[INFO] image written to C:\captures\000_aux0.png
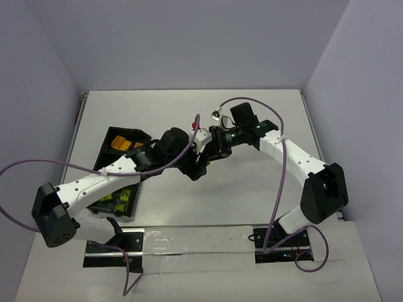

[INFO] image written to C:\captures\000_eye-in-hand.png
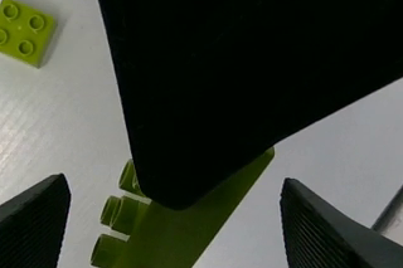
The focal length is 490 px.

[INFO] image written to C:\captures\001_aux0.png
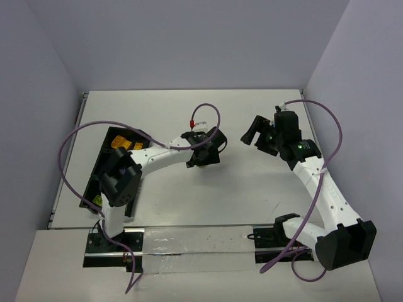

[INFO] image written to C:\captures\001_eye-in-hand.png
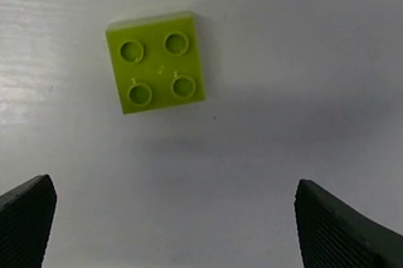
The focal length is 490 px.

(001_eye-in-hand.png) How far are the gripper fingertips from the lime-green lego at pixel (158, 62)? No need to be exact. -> 50 millimetres.
